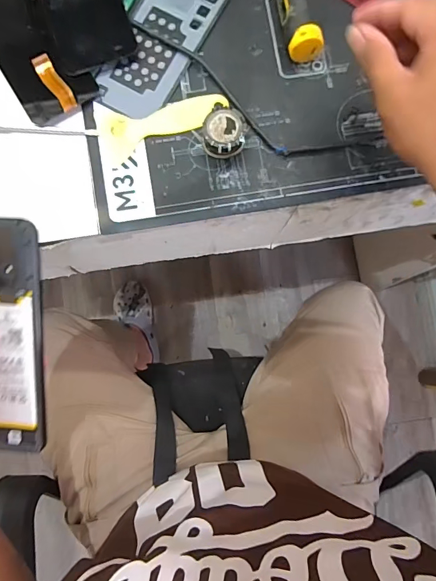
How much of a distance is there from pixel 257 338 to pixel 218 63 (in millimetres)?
832

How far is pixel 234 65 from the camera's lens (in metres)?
0.389

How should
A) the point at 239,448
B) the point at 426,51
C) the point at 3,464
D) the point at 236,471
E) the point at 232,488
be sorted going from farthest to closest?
the point at 3,464, the point at 239,448, the point at 236,471, the point at 232,488, the point at 426,51

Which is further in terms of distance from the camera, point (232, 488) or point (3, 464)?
point (3, 464)

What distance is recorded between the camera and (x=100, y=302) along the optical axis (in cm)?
113.2

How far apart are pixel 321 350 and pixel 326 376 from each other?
43 mm

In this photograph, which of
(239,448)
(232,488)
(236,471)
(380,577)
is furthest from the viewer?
(239,448)

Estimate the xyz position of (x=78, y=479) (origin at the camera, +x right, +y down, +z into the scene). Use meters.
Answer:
(-0.189, 0.256, 0.468)

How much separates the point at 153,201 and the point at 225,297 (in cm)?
80.0

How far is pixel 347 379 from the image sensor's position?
1.704 ft

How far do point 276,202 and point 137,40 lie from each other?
205 mm

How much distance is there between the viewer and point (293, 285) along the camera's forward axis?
1.157m

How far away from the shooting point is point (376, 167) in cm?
37.7

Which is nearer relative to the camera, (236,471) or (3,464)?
(236,471)

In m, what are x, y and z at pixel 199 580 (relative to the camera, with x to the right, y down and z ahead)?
(-0.012, 0.188, 0.220)

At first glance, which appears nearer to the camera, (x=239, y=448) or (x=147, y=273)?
(x=239, y=448)

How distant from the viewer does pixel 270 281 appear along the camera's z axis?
1159mm

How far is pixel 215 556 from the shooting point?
243mm

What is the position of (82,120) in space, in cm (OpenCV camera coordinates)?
(-13.2, -16.0, 37.3)

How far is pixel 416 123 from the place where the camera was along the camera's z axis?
276 mm

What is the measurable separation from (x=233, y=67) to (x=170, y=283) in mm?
786

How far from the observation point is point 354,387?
515 millimetres

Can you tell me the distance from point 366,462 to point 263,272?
2.415 feet
